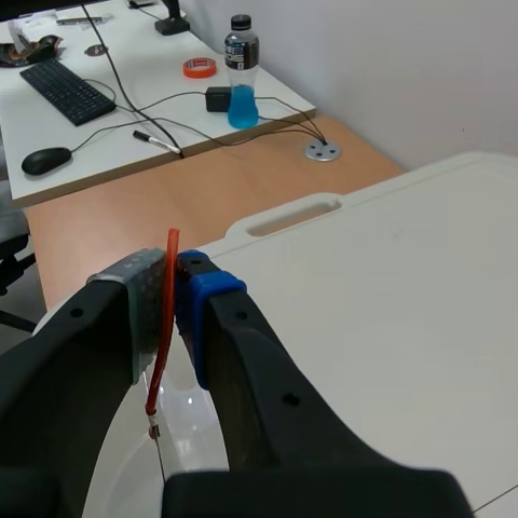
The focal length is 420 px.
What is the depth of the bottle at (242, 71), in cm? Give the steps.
True size: about 5.7 cm
Endpoints: (229, 71), (257, 71)
Size in the image = 257 - 229 = 28 px
Depth = focal length * true size / size in the image = 420 * 5.7 / 28 = 85.5 cm
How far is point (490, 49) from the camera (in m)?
0.570
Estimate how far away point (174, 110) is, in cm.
99.6
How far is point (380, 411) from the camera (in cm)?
29.3
